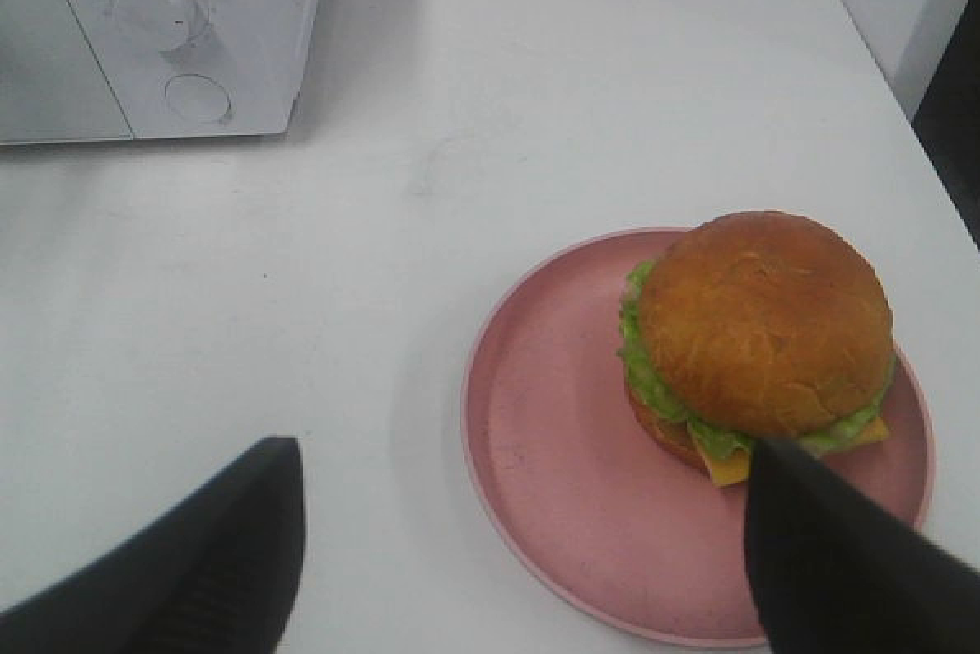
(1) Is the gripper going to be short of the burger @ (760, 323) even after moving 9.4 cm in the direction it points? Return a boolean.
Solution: true
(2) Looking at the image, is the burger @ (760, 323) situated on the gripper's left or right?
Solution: The answer is right.
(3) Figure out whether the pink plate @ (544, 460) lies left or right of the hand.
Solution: Right, I think.
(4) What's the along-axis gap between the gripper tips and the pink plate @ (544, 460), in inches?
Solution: Approximately 8.7 in.
